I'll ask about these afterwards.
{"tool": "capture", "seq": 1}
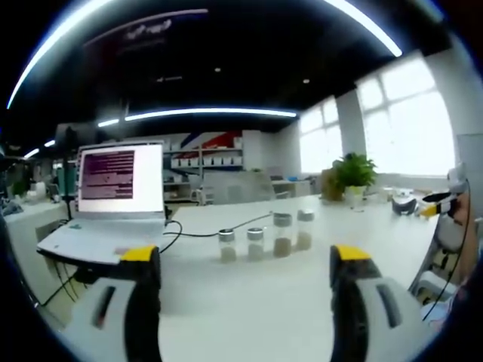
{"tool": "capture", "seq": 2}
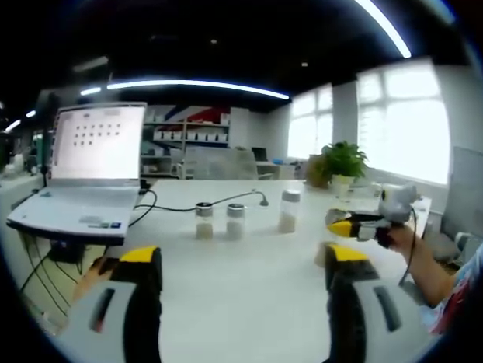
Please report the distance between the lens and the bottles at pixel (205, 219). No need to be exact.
0.4 metres
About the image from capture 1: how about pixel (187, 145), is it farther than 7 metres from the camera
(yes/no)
No
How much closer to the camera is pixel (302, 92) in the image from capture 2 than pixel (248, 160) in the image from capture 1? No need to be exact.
1.7 metres
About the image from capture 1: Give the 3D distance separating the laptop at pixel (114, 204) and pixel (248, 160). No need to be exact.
5.0 metres
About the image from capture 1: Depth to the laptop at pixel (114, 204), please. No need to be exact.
0.4 metres
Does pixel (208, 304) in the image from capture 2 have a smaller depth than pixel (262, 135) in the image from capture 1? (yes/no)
Yes
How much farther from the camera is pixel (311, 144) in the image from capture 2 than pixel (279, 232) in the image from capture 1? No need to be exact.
3.0 metres
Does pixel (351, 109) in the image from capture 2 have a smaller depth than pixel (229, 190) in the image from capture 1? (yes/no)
No
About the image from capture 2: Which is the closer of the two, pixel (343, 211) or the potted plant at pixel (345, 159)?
Pixel (343, 211)
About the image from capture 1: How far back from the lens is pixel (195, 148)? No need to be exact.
5.0 metres
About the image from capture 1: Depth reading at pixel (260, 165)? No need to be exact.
5.4 metres
